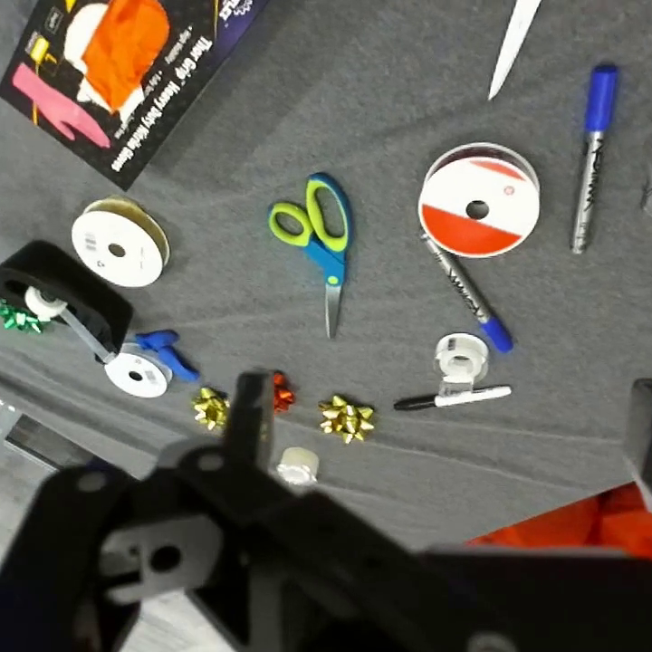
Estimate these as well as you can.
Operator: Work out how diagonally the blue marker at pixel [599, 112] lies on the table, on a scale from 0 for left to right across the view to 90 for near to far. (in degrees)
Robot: 81
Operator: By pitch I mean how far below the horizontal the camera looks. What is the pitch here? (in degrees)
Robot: 44
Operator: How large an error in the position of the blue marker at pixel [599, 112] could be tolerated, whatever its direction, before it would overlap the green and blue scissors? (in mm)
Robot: 205
